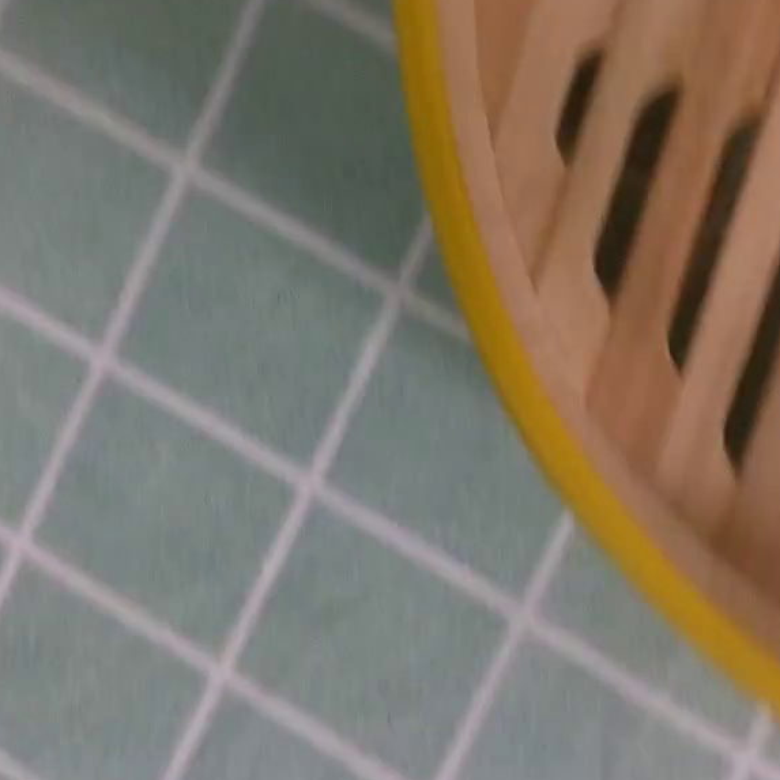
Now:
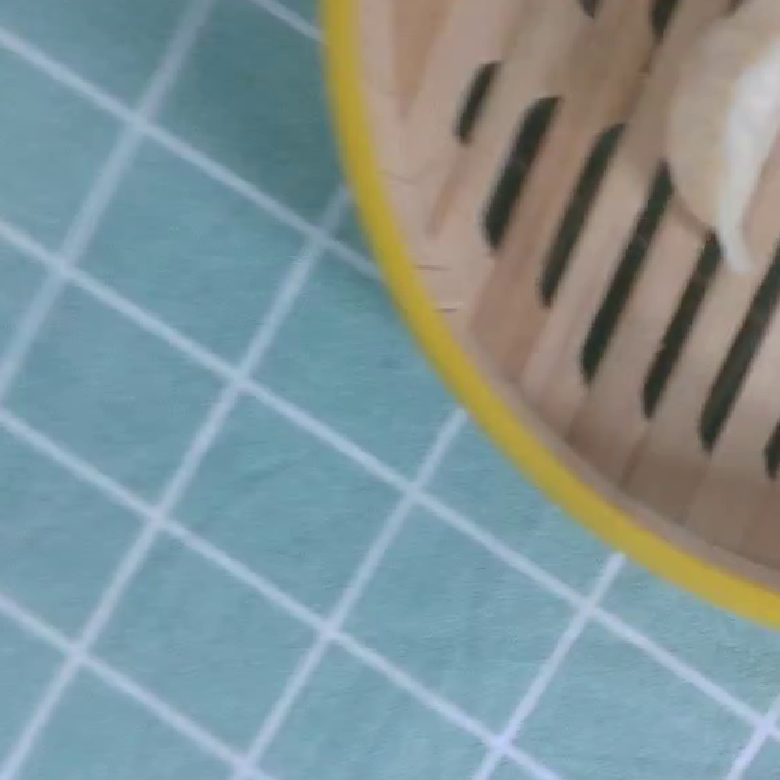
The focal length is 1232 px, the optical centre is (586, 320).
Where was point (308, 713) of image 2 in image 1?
out of view
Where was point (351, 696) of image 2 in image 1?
out of view
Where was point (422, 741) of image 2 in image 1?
out of view
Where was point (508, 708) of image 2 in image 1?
out of view
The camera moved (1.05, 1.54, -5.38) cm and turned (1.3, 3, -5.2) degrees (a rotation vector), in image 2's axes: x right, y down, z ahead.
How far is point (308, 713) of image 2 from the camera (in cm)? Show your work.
Same point in image 1: out of view, so can't triangulate
Depth: about 30.2 cm
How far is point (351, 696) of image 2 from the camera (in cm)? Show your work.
Same point in image 1: out of view, so can't triangulate
Depth: about 30.1 cm
